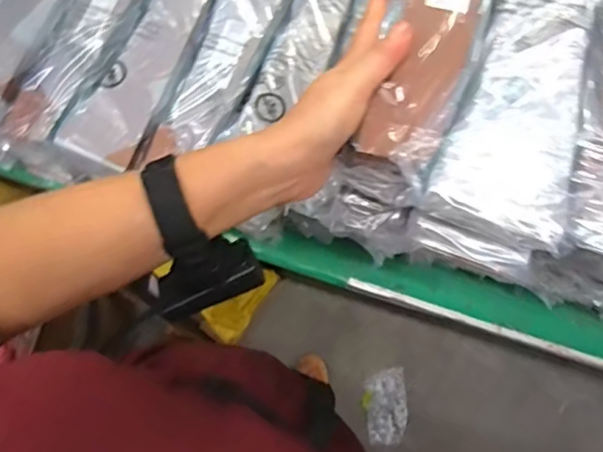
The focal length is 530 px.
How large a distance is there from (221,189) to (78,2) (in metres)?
0.379

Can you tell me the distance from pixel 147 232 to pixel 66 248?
0.046m

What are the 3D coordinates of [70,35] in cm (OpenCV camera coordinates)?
(-24.7, -20.5, 54.8)

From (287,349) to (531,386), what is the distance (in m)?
0.561

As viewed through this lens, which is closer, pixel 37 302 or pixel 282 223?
pixel 37 302

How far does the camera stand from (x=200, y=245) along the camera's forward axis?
1.143ft

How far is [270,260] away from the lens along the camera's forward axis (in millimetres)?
722

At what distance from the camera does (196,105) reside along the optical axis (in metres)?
0.533

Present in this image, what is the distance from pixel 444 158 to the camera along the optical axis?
1.113ft

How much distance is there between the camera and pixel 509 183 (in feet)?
1.075

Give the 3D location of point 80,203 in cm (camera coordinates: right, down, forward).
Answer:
(-13.4, -1.5, 32.5)

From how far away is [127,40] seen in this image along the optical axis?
55.1 centimetres

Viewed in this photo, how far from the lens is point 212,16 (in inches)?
21.94

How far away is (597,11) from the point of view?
1.141 ft

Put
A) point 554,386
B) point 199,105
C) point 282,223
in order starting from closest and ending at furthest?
point 199,105 < point 282,223 < point 554,386

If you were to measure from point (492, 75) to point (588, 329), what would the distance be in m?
0.509

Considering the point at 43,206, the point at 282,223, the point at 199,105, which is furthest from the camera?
the point at 282,223

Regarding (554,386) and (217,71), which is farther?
(554,386)

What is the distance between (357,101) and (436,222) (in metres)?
0.106

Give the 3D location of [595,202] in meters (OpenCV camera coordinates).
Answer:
(0.185, -0.016, 0.327)

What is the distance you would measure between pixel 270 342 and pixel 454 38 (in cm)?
104.8

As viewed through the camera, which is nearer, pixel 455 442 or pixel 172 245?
pixel 172 245

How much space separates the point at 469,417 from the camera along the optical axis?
1.290 meters
